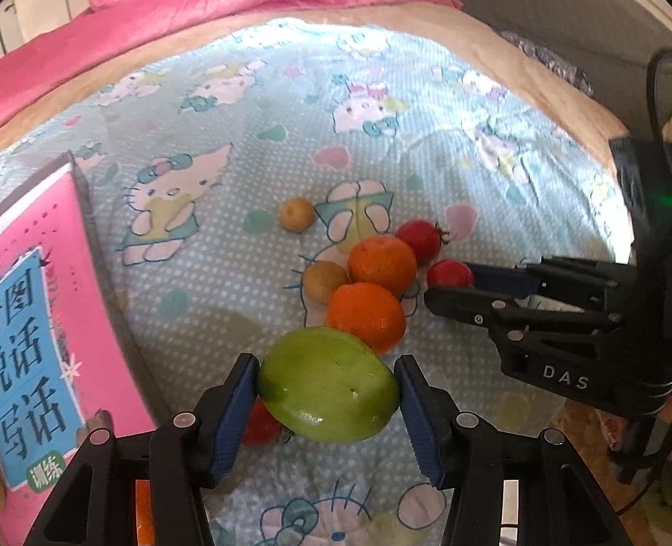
### How far is the surface at (290, 375) from me, looking through this camera?
approx. 98mm

### Who is nearer to the camera, the surface at (493, 139) or the surface at (277, 480)?
the surface at (277, 480)

### Compare the depth of the surface at (90, 214) and the surface at (233, 487). Which is farther?
the surface at (90, 214)

### In this picture, how far from the camera is the surface at (438, 45)?
approx. 417mm

### How much distance lies between the surface at (90, 214) and the surface at (410, 333), point to point?
approx. 253mm

### I'd like the distance from the camera to the surface at (410, 333).
approx. 181mm

